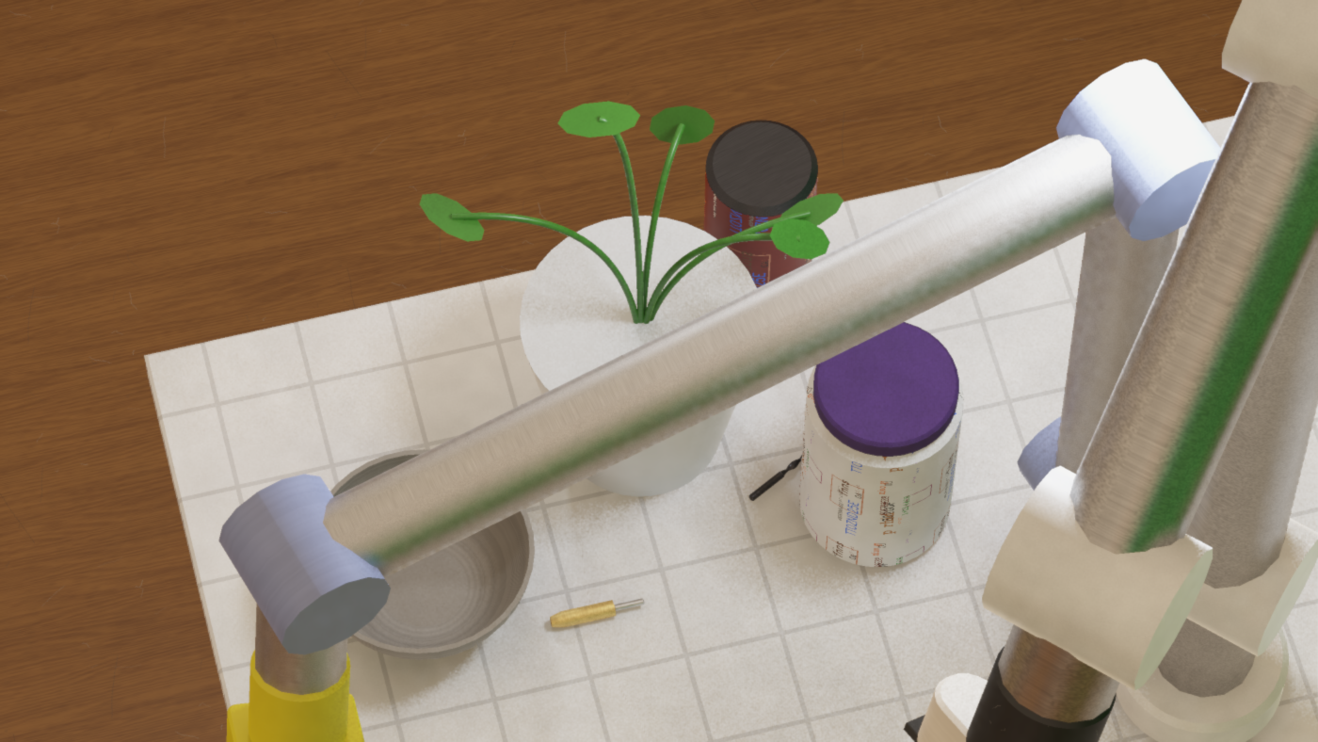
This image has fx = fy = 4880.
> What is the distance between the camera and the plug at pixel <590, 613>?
roughly 2.84 m
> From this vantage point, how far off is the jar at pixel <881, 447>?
roughly 2.74 m
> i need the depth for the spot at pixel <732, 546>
roughly 2.87 m
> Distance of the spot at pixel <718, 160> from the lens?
roughly 2.86 m
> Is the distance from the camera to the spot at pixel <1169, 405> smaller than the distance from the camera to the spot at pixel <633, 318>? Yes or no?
yes
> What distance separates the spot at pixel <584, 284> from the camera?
roughly 2.81 m
